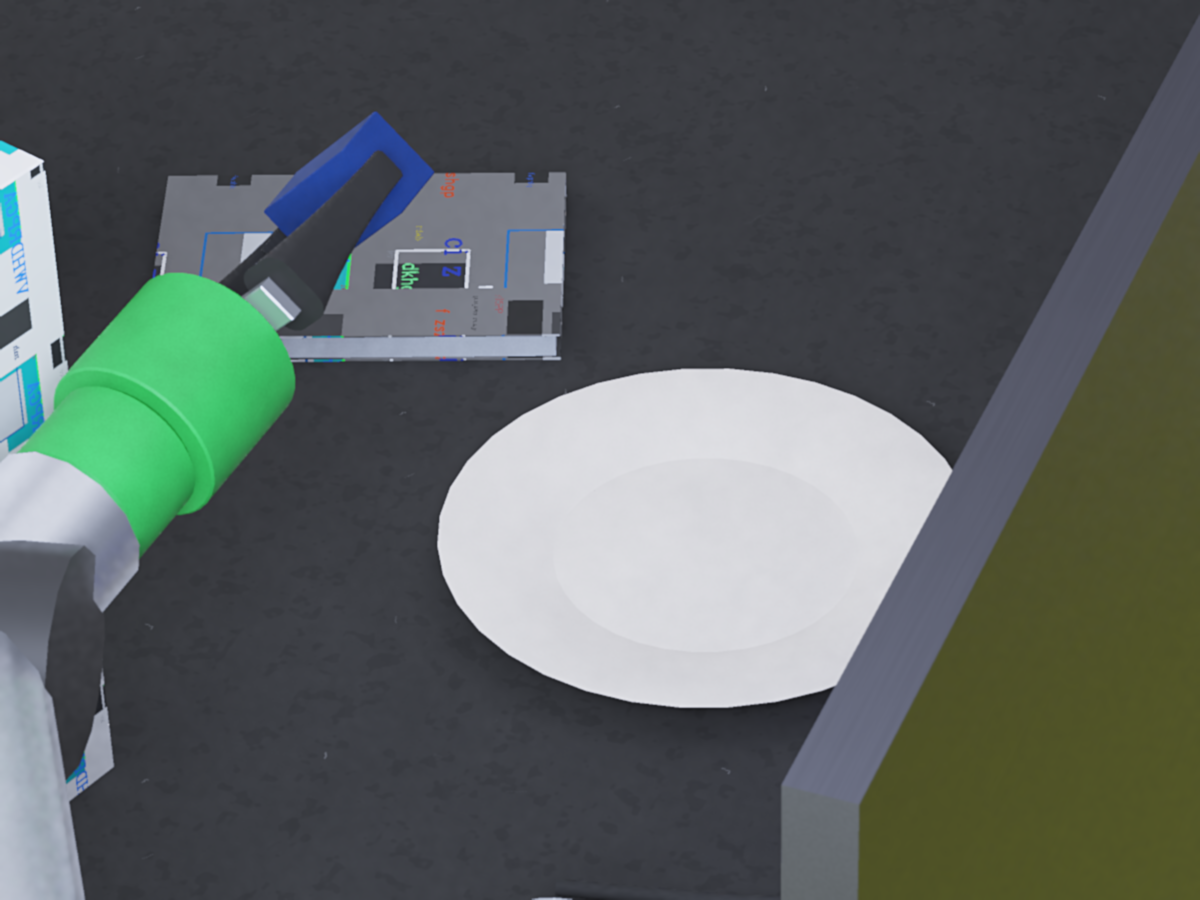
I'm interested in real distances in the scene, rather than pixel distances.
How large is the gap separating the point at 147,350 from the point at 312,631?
27.8 cm

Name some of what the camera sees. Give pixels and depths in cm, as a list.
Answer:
- book (408, 276): 204.6 cm

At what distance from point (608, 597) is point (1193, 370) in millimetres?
520

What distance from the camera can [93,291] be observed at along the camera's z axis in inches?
81.31

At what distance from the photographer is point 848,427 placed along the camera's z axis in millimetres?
1955

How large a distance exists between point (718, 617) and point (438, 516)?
0.447ft

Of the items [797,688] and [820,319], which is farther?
[820,319]

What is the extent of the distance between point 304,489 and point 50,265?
307 mm

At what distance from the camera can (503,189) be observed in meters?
2.097

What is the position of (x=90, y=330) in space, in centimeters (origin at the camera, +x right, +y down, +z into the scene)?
(-22.4, -5.2, 204.2)

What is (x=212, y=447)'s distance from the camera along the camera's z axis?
1626mm

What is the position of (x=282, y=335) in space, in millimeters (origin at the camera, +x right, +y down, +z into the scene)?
(-137, -50, 2013)

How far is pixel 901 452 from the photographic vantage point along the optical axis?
1.939m

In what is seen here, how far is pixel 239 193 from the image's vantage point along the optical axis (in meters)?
2.099

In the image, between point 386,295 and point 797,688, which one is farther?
point 386,295

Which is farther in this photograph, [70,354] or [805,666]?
[70,354]

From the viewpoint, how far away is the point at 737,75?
219.0cm

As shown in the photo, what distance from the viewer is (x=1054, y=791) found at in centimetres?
134.3
